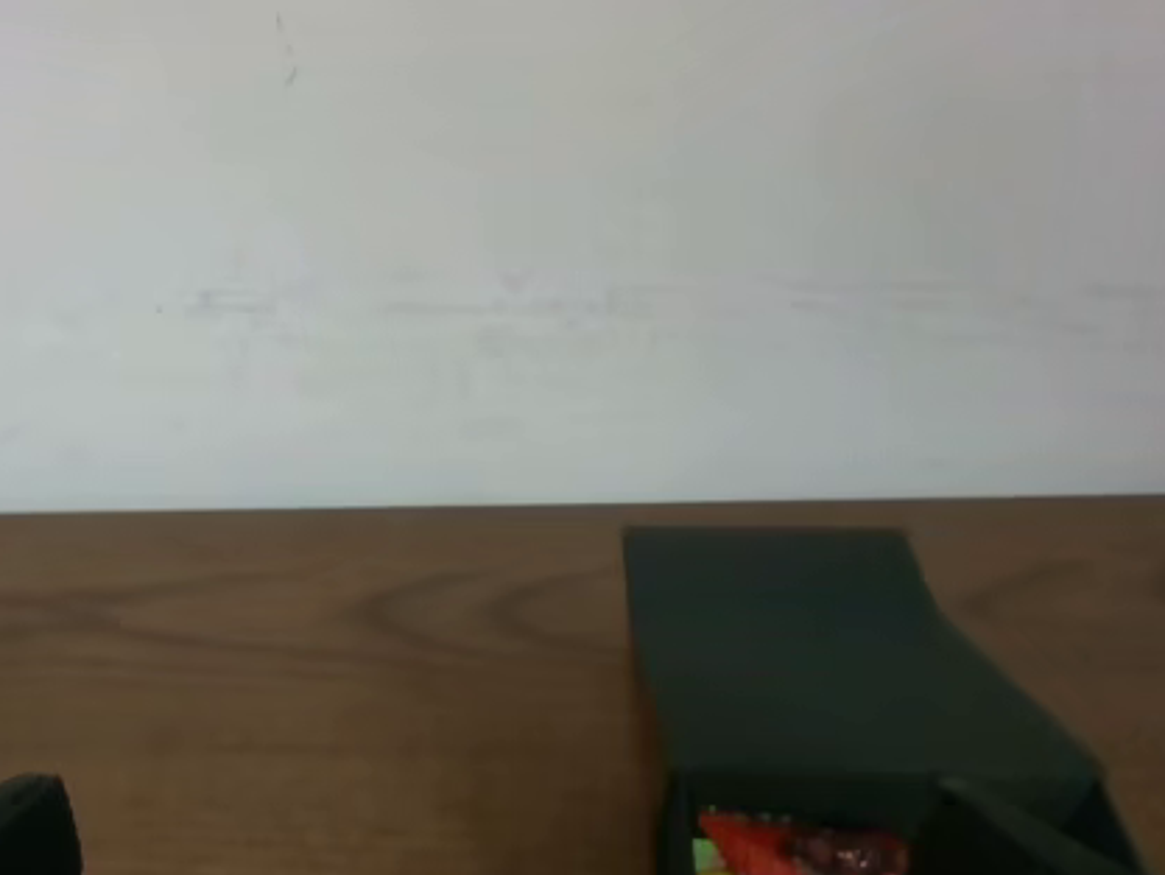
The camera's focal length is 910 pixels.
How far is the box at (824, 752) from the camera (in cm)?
46.9
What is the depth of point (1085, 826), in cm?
42.5
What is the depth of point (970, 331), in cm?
61.8
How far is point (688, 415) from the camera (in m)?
0.659
